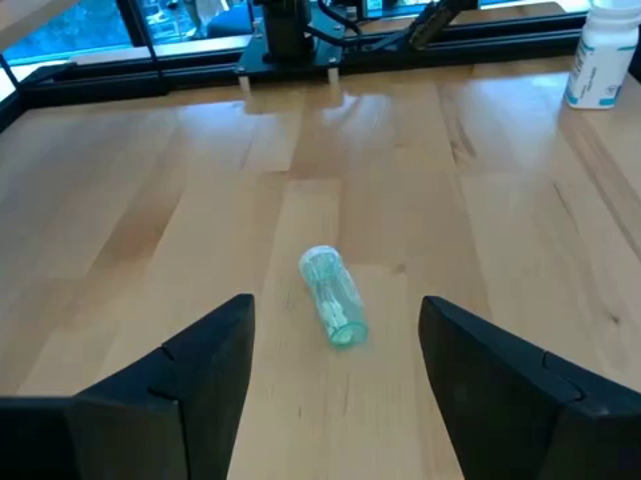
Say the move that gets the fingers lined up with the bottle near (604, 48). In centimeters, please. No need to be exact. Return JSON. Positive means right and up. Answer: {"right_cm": 24, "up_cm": 9}
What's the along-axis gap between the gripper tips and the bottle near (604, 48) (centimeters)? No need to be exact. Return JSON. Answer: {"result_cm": 29}
